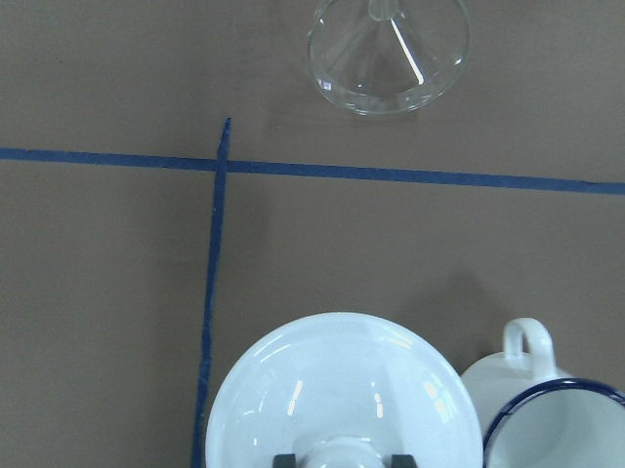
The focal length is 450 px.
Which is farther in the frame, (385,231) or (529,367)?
(385,231)

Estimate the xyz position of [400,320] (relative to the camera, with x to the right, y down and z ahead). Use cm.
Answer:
(7.0, 6.7, 36.4)

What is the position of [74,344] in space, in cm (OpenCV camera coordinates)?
(-19.5, 8.9, 37.2)

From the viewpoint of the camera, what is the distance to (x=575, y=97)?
0.363 metres

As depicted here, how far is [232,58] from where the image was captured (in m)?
0.373

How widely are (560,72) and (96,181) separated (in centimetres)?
38.7

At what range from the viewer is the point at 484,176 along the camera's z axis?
1.193ft

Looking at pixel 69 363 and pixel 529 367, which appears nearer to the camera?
pixel 529 367

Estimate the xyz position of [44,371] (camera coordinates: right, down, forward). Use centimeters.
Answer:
(-22.1, 11.2, 37.3)

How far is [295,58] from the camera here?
0.371m

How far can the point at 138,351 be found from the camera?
1.213ft

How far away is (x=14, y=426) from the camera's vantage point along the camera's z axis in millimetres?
374

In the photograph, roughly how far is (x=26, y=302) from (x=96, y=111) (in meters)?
0.169

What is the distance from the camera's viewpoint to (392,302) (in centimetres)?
36.4

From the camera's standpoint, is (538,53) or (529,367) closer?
(529,367)

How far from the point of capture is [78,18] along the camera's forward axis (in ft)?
1.241

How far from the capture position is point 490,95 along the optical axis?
1.197ft

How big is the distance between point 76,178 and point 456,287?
323 mm

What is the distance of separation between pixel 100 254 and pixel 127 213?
41 millimetres

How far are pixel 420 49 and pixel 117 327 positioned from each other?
0.334 m

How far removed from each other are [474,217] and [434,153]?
61 millimetres
